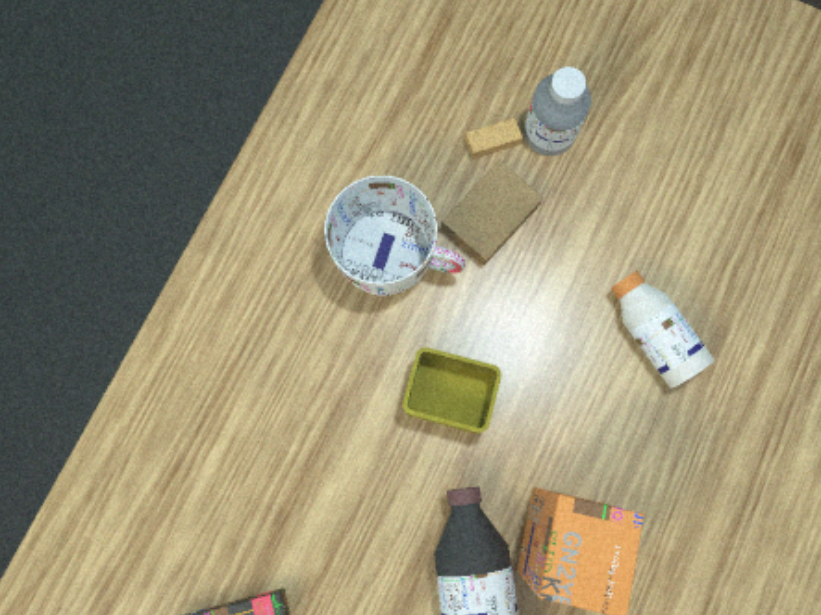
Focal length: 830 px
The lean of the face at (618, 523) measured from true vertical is 90°.
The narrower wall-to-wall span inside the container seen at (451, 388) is 5cm.
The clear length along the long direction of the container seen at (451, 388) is 7cm.
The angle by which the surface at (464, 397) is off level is 0°.
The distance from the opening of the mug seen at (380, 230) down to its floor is 9cm.
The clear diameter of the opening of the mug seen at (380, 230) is 10cm.
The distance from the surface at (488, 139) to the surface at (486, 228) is 9cm.
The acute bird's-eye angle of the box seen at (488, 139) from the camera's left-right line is 18°.
